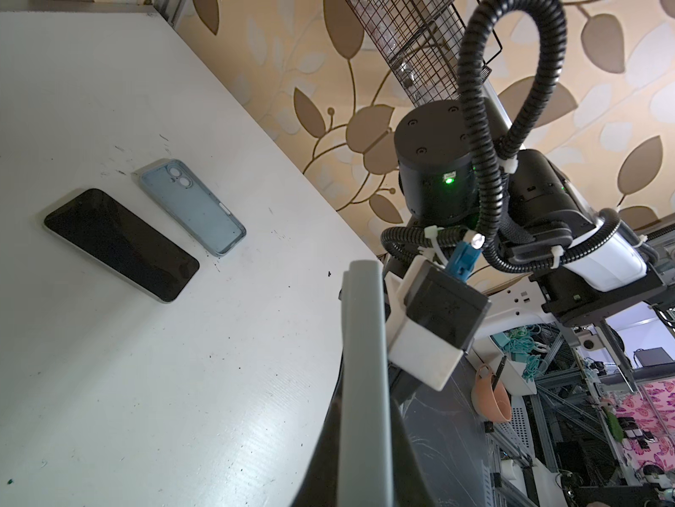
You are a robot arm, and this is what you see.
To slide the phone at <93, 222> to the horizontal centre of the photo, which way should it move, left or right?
right

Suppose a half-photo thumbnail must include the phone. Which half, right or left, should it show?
left

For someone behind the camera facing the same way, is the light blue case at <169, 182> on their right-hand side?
no

